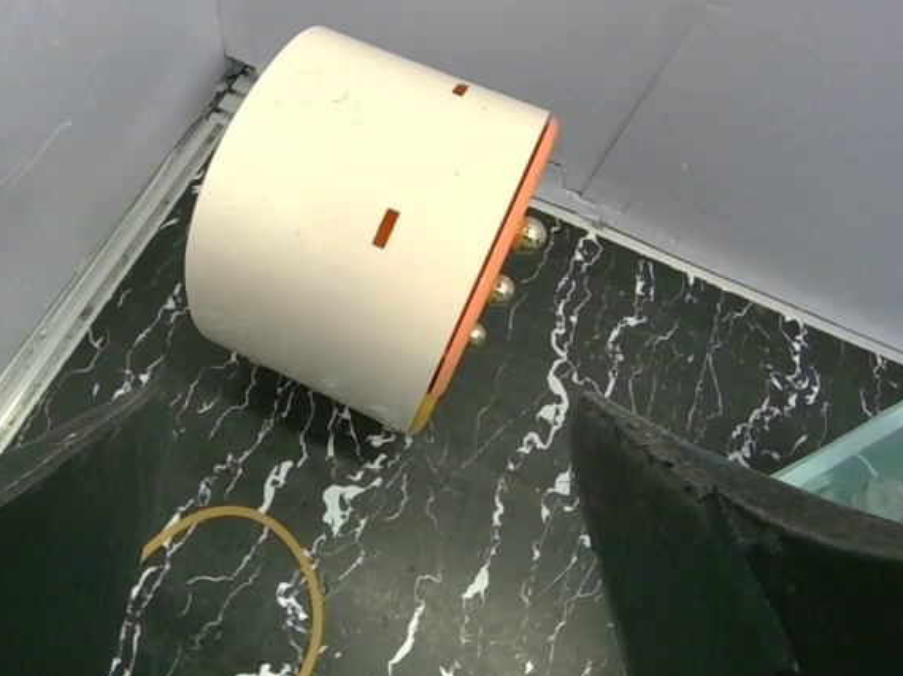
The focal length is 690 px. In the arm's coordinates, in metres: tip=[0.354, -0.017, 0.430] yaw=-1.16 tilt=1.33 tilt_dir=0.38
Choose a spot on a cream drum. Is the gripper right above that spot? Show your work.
Cream drum: at (351, 235)
Spot straight below the gripper: (310, 584)
Gap right in the image ≈ 0.009 m
Gap up in the image ≈ 0.160 m
Image right, in the arm's axes = (cos(yaw), sin(yaw)) = (cos(-1.16), sin(-1.16)) = (0.399, -0.917)
Image up, in the arm's axes = (-sin(yaw), cos(yaw)) = (0.917, 0.399)
Move = gap right · image right + gap up · image up = 0.009 · (0.399, -0.917) + 0.160 · (0.917, 0.399) = (0.150, 0.056) m
Goal = tip + move = (0.354, -0.017) + (0.150, 0.056) = (0.504, 0.039) m
Length of the move = √(0.150² + 0.056²) = 0.160 m
Lined up (within 0.02 m)? 0.160 ≥ 0.02, so no
